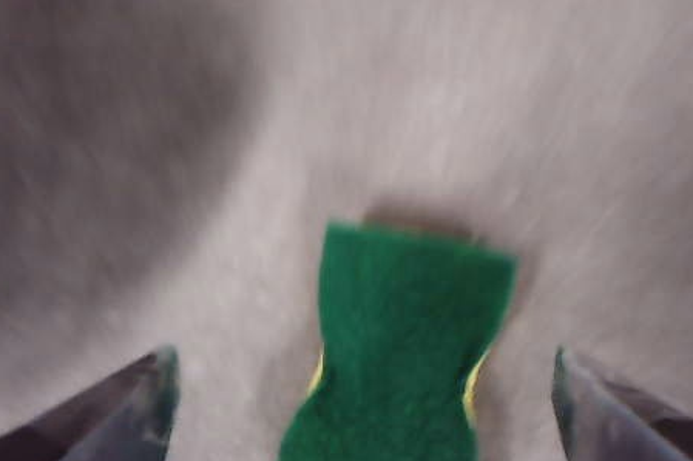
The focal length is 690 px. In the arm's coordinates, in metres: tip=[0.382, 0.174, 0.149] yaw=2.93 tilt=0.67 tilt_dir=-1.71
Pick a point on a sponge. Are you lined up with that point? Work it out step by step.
Sponge: pixel (377, 450)
Going straight down, the gripper lands at: (379, 395)
Offset right in the picture ~ 0.000 m
Offset up in the picture ~ -0.017 m
Picture right, in the arm's axes = (cos(yaw), sin(yaw)) = (cos(2.93), sin(2.93)) = (-0.978, 0.210)
Picture up, in the arm's axes = (-sin(yaw), cos(yaw)) = (-0.210, -0.978)
Move = offset right * picture right + offset up * picture up = 0.000 * (-0.978, 0.210) + (-0.017) * (-0.210, -0.978) = (0.004, 0.017) m
Target = tip + move = (0.382, 0.174) + (0.004, 0.017) = (0.386, 0.191) m
Length of the move = sqrt(0.004**2 + 0.017**2) = 0.017 m
Lined up (within 0.02 m)? 0.017 < 0.02, so yes
